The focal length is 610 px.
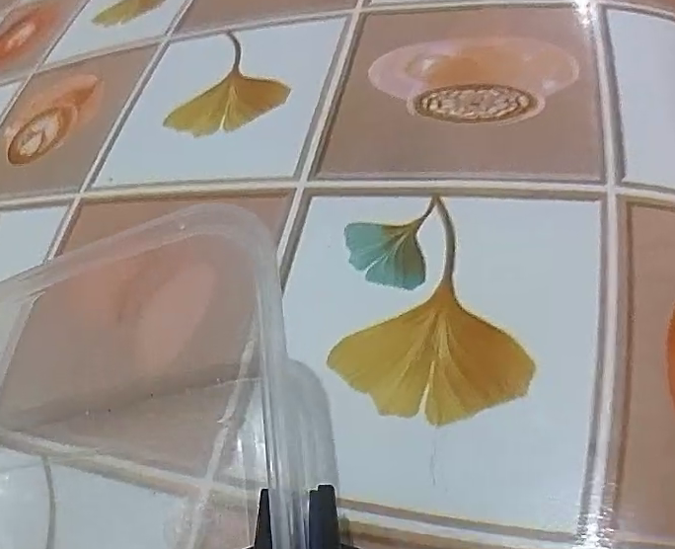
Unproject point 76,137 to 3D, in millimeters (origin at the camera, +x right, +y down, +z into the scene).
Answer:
(-118, -66, 257)

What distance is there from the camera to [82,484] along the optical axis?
0.16 meters

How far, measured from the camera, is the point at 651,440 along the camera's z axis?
125mm

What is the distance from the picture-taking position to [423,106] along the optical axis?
7.98 inches

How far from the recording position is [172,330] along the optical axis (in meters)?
0.18

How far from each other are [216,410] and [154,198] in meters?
0.09

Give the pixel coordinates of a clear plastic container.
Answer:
(52, 425)

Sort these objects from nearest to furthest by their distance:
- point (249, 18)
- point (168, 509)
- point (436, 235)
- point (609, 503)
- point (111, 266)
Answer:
1. point (609, 503)
2. point (168, 509)
3. point (436, 235)
4. point (111, 266)
5. point (249, 18)

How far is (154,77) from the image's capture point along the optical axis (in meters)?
0.26

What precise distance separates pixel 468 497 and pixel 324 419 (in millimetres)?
42

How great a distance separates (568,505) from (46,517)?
0.484ft

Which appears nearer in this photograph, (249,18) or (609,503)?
(609,503)

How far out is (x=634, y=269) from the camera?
0.15 m

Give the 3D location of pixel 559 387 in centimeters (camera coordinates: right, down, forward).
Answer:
(5.4, 2.6, 13.9)

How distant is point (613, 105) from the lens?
182mm

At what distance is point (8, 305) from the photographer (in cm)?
21.0

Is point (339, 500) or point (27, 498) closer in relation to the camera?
point (339, 500)

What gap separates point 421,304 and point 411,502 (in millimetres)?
53
